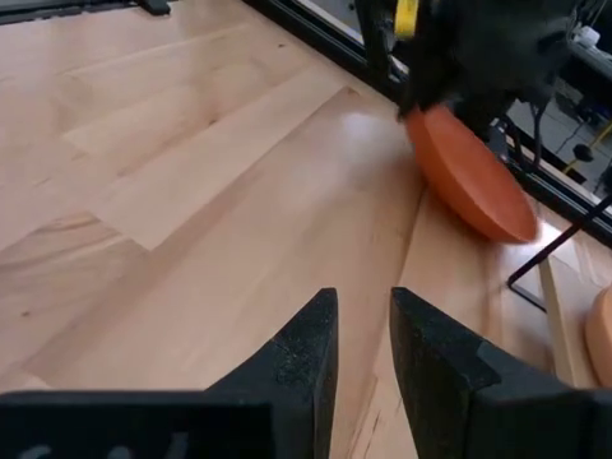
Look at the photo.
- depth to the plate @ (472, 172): 0.466 m
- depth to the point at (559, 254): 0.445 m
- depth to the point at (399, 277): 0.305 m
